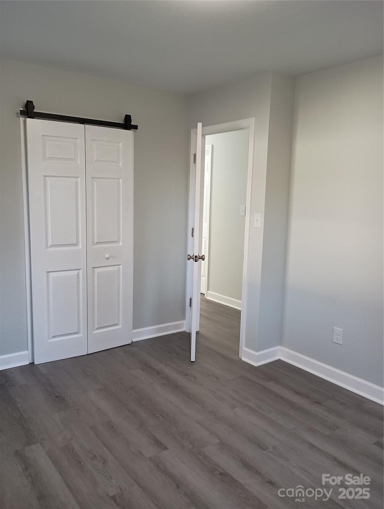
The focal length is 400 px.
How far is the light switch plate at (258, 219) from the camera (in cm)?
336.7
